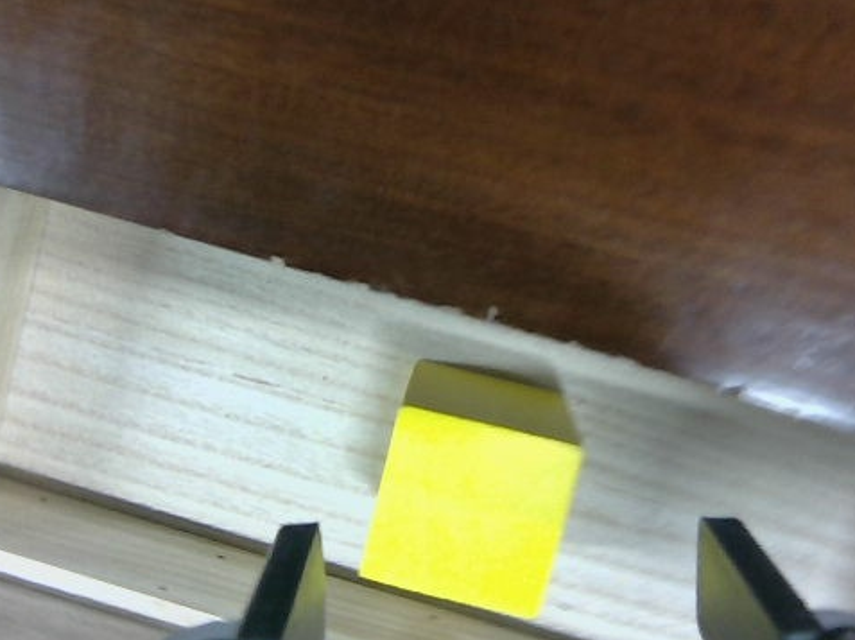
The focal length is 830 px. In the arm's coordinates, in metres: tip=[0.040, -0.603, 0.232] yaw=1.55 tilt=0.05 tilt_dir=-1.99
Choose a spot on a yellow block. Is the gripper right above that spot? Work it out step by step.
Yellow block: at (472, 515)
Where the gripper would land: (499, 458)
Offset right in the picture: about -0.008 m
Offset up in the picture: about -0.015 m
Picture right, in the arm's axes = (cos(yaw), sin(yaw)) = (cos(1.55), sin(1.55)) = (0.021, 1.000)
Picture up, in the arm's axes = (-sin(yaw), cos(yaw)) = (-1.000, 0.021)
Move = offset right * picture right + offset up * picture up = -0.008 * (0.021, 1.000) + (-0.015) * (-1.000, 0.021) = (0.015, -0.008) m
New position = tip + move = (0.040, -0.603) + (0.015, -0.008) = (0.055, -0.611) m
Length of the move = sqrt(0.015^2 + (-0.008)^2) = 0.017 m
Lined up (within 0.02 m)? 0.017 < 0.02, so yes
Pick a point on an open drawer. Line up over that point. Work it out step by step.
Open drawer: at (189, 380)
Where the gripper would land: (499, 458)
Offset right in the picture: about -0.099 m
Offset up in the picture: about 0.010 m
Picture right, in the arm's axes = (cos(yaw), sin(yaw)) = (cos(1.55), sin(1.55)) = (0.021, 1.000)
Picture up, in the arm's axes = (-sin(yaw), cos(yaw)) = (-1.000, 0.021)
Move = offset right * picture right + offset up * picture up = -0.099 * (0.021, 1.000) + 0.010 * (-1.000, 0.021) = (-0.012, -0.099) m
New position = tip + move = (0.040, -0.603) + (-0.012, -0.099) = (0.028, -0.702) m
Length of the move = sqrt((-0.012)^2 + (-0.099)^2) = 0.100 m
Lined up before moving (within 0.02 m)? 0.100 >= 0.02, so no
